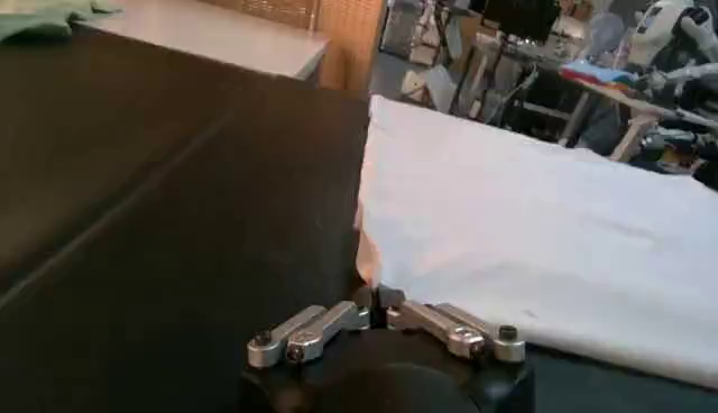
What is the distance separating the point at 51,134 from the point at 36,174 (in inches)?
2.68

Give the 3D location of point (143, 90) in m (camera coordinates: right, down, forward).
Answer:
(-0.244, -0.133, 0.421)

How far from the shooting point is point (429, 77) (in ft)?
10.515

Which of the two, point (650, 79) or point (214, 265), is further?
point (650, 79)

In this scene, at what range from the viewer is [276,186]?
31.0 centimetres

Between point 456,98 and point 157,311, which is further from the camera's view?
point 456,98

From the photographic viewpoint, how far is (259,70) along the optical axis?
597mm

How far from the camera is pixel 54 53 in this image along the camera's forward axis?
45.6 cm

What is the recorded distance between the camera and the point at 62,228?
0.710 ft

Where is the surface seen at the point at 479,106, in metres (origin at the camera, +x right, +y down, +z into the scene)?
(0.755, -0.615, 2.259)

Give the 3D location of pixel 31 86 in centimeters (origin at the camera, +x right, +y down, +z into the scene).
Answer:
(-32.1, -11.8, 36.4)

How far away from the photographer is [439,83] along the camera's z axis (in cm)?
326.8

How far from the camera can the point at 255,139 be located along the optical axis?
376mm

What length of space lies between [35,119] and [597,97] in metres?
2.600

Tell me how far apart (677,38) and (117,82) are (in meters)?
3.236

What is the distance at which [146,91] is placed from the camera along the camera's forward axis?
1.376 ft

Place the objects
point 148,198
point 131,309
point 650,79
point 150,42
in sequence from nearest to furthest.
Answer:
point 131,309, point 148,198, point 150,42, point 650,79

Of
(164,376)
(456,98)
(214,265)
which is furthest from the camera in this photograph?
(456,98)

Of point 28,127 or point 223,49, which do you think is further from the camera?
point 223,49

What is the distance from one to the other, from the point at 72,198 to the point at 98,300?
3.86 inches

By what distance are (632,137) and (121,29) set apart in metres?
1.928

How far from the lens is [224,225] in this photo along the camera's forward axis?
0.827 feet

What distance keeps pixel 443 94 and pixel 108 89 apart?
10.386 ft
